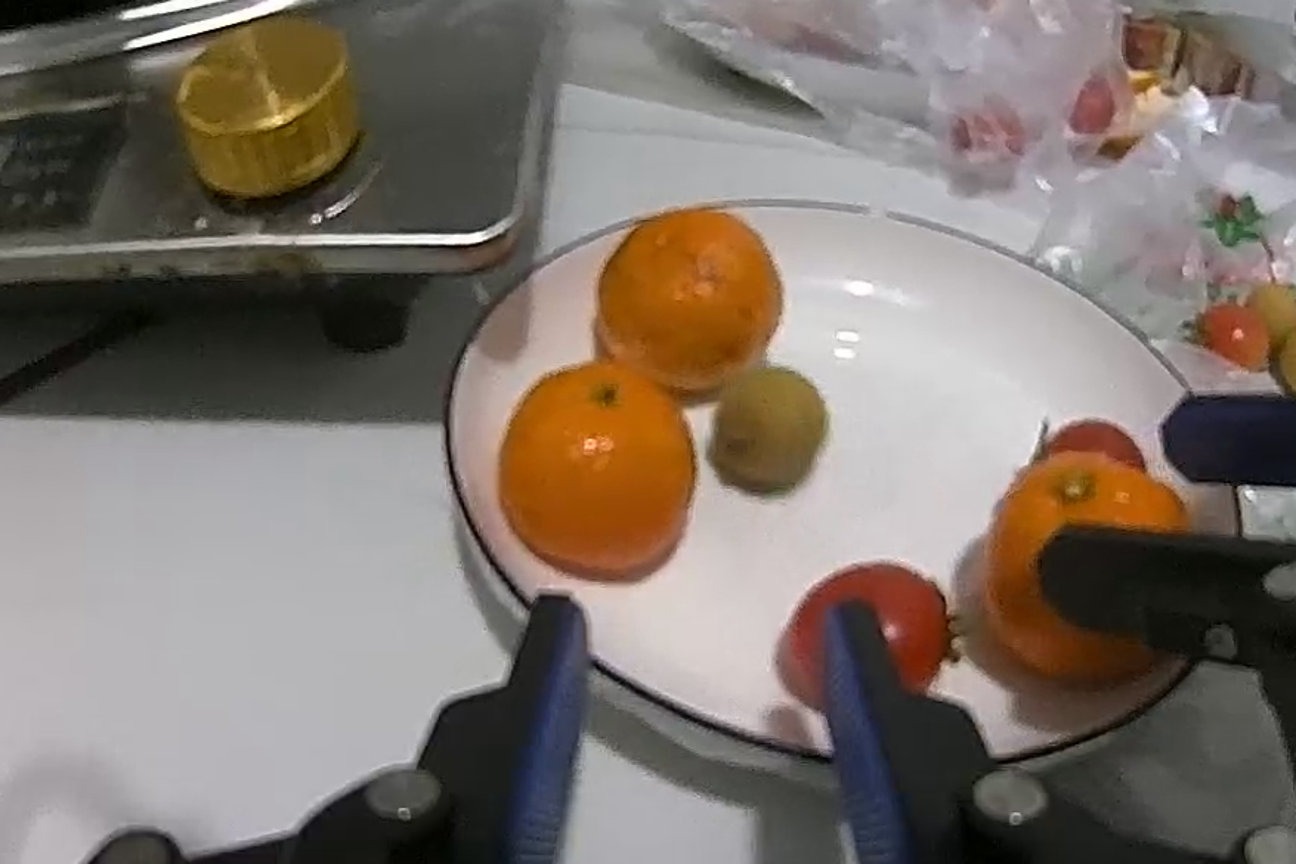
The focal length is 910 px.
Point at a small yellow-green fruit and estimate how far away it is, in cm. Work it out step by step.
Pixel: (770, 423)
Edge pixels: (748, 489), (788, 370)
Apparent span = √((788 − 748)² + (489 − 370)²) = 126 px
True span ≈ 2.8 cm
Depth = focal length × true span / apparent span = 910 × 2.8 / 126 = 20.2 cm
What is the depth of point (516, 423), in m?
0.169
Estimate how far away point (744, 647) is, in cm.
17.0
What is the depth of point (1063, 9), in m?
0.345
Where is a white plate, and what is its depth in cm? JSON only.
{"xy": [942, 349], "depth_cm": 24.7}
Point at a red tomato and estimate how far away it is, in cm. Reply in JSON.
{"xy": [1230, 330], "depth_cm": 26.0}
